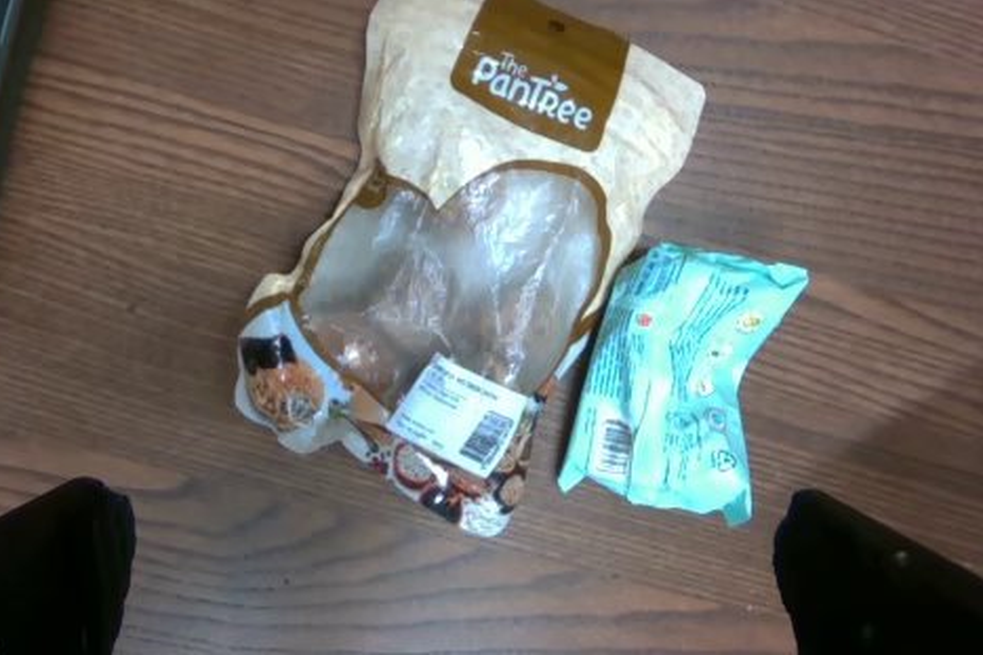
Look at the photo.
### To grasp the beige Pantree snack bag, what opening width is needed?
11.9 centimeters.

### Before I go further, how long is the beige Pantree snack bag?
21.2 centimeters.

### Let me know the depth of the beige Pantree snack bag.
27.6 centimeters.

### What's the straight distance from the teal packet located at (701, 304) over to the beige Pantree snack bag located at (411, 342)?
12.2 centimeters.

